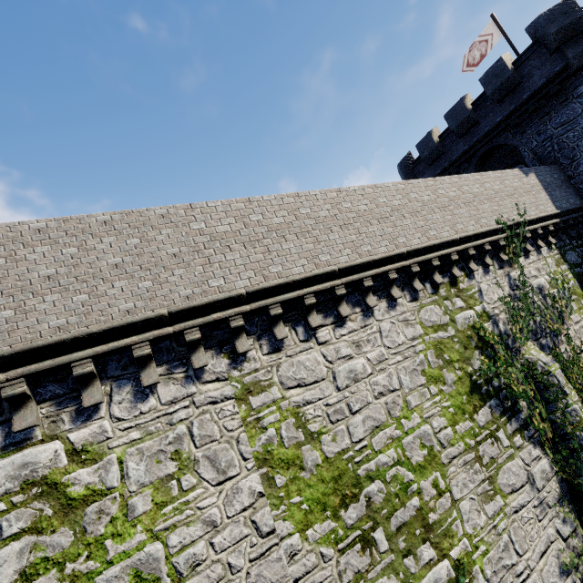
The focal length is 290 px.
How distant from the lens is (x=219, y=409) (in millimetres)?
6305

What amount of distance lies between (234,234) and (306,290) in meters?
2.29

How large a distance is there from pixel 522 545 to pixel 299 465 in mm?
6842

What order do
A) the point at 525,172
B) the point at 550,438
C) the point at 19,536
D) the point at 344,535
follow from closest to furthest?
the point at 19,536 → the point at 344,535 → the point at 550,438 → the point at 525,172

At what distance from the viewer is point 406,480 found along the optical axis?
7273mm

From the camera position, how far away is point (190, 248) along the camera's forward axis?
265 inches

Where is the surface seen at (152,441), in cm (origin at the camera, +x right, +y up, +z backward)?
(-272, -293, -570)

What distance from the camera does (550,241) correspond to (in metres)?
13.2

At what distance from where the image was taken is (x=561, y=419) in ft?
30.6

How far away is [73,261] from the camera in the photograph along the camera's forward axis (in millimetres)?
5781

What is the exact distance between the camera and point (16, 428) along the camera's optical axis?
492 centimetres

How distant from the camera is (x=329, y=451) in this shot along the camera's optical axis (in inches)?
269

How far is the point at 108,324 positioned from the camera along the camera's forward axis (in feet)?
18.4

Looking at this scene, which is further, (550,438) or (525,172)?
(525,172)

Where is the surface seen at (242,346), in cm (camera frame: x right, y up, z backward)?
(-113, -127, -674)

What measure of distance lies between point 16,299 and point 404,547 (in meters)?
9.63

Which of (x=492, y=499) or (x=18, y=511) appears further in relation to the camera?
(x=492, y=499)

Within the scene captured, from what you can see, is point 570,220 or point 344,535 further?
point 570,220

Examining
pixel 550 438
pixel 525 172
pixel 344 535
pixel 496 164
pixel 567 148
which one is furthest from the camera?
pixel 496 164

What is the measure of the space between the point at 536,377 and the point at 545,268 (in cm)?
553

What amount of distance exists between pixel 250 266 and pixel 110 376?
372 cm

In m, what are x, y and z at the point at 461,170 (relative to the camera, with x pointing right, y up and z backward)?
(11.58, 8.23, -19.88)

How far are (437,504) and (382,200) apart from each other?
28.4 feet
